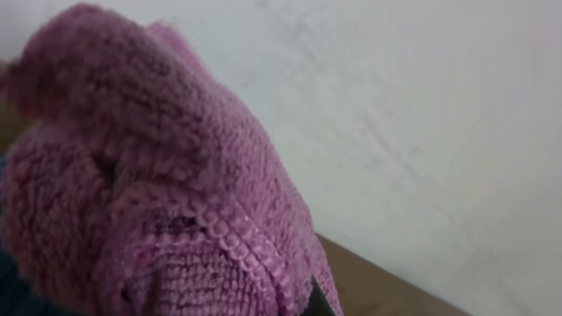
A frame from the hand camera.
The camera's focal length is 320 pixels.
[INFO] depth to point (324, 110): 30.8 centimeters
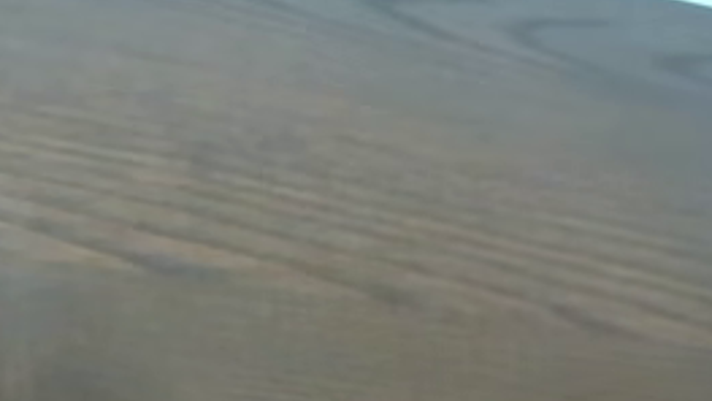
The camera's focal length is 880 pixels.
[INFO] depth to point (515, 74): 52.5 centimeters
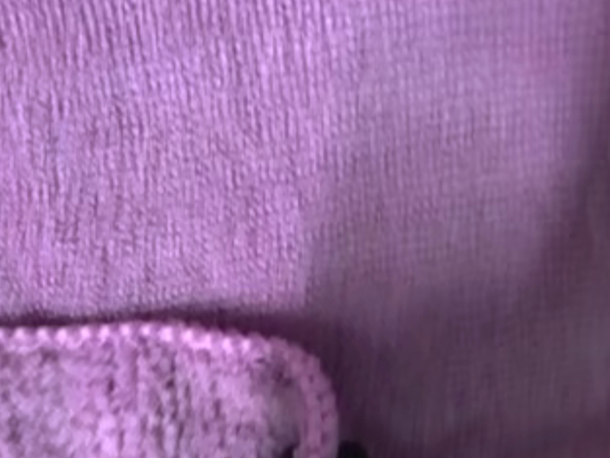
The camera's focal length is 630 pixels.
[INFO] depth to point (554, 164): 9.2 centimeters
